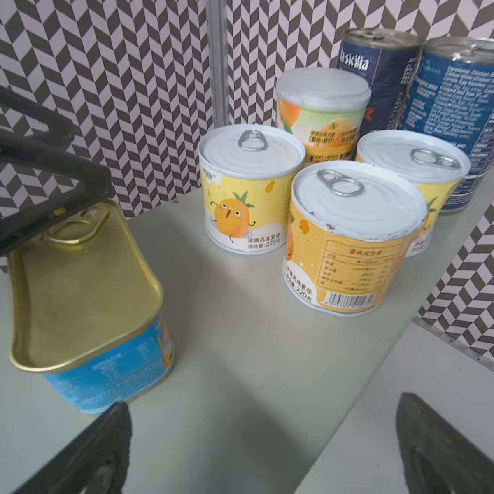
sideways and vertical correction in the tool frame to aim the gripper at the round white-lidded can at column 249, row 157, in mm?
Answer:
2 millimetres to the left and 63 millimetres up
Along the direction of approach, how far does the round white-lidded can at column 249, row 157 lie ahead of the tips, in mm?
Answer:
141 millimetres
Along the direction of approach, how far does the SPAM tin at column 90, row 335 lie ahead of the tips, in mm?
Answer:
24 millimetres
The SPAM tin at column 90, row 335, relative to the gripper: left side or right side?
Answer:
Left
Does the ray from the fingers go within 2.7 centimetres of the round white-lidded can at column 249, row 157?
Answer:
No
